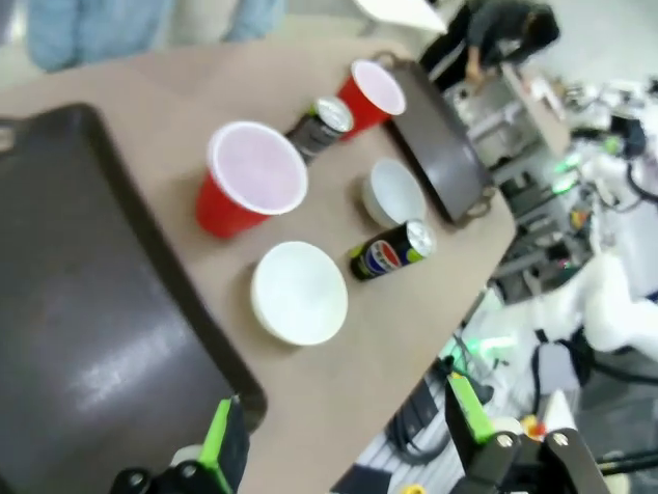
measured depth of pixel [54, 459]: 9 in
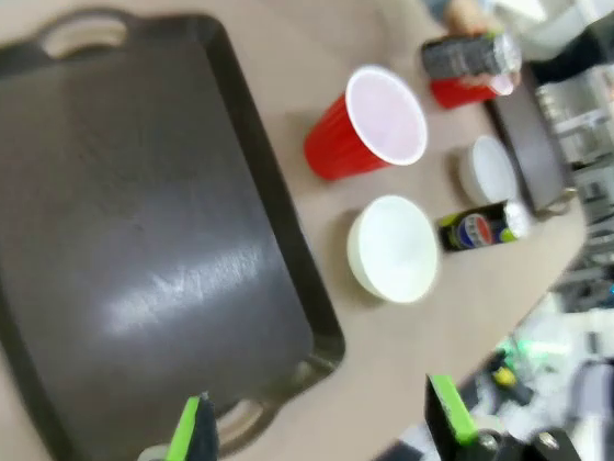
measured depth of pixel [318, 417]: 15 in
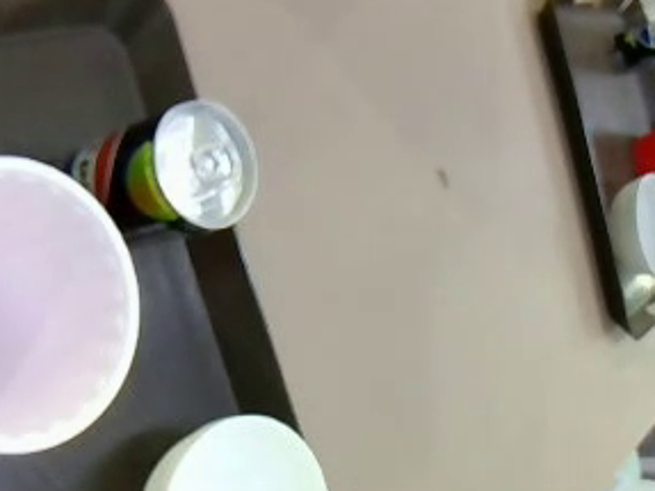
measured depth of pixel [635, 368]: 35 in
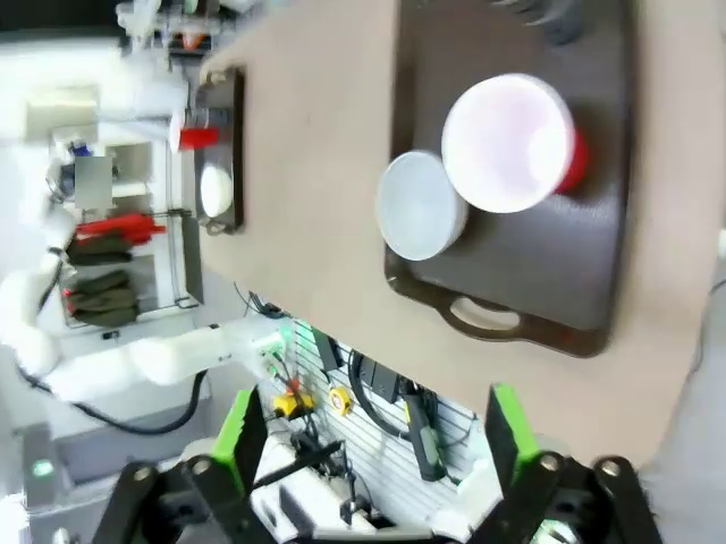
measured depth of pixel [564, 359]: 15 in
